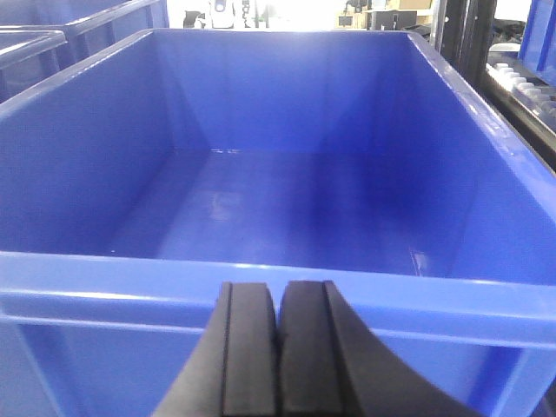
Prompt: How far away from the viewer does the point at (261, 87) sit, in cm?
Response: 58.3 cm.

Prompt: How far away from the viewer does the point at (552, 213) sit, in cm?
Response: 19.5 cm.

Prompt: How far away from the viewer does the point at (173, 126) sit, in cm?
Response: 61.4 cm.

